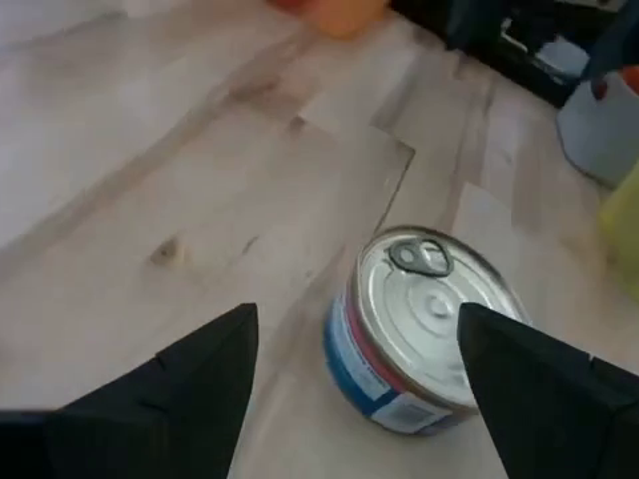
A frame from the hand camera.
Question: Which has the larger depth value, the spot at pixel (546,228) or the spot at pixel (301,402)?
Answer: spot at pixel (546,228)

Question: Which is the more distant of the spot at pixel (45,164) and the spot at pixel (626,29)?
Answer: spot at pixel (626,29)

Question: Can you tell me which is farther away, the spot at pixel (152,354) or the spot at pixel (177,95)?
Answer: spot at pixel (177,95)

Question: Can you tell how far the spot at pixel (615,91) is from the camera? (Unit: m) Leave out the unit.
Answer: 0.398

